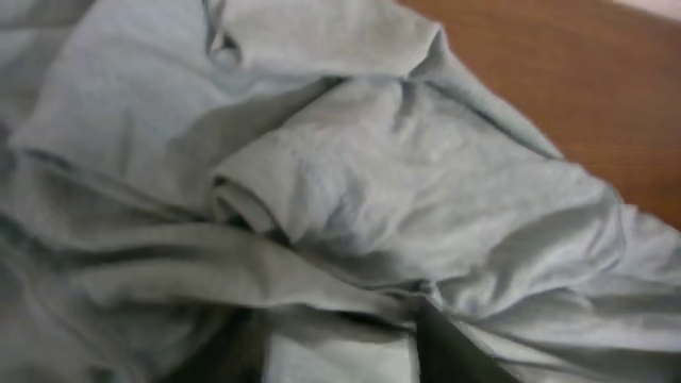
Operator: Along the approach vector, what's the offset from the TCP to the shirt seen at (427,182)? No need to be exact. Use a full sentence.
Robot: Counting only the direction the gripper points, the shirt seen at (427,182) is ahead of the jaw tips by 2in.
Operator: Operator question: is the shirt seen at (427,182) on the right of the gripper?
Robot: Yes
